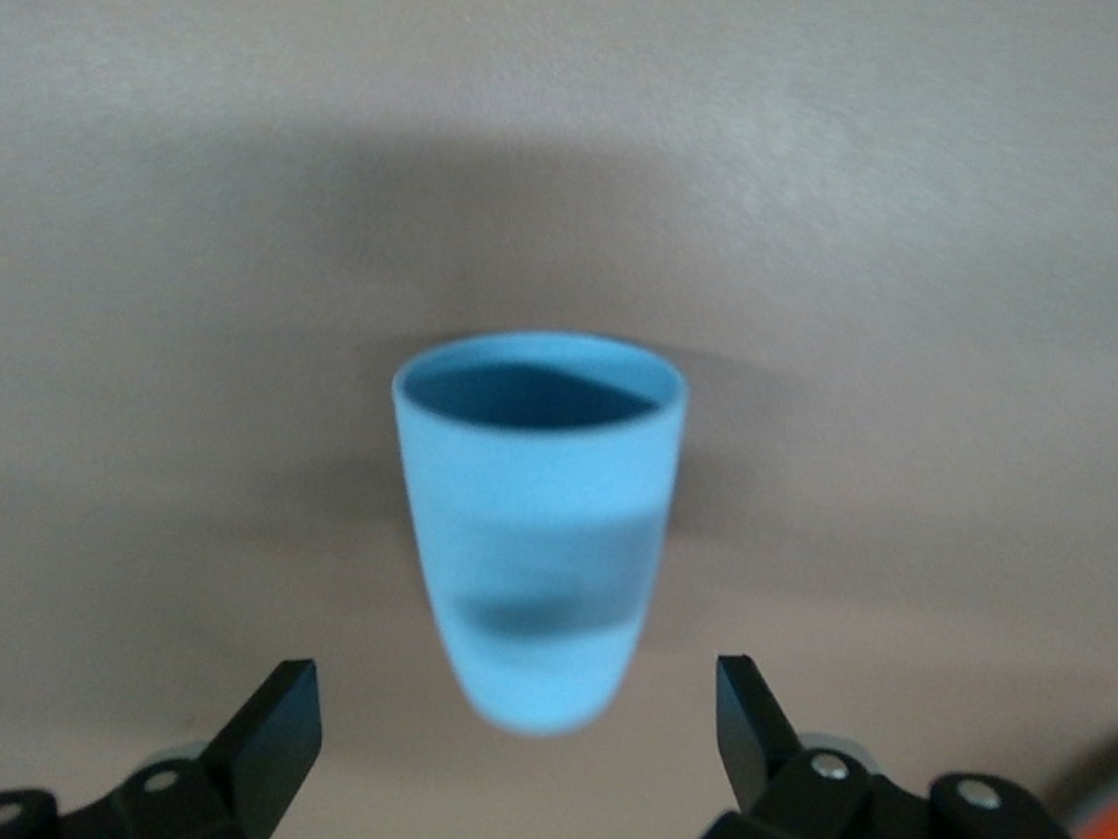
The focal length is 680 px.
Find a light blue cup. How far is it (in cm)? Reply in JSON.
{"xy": [556, 577], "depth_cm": 16.6}
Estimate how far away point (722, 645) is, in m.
0.247
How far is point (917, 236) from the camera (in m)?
0.195
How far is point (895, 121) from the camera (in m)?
0.186
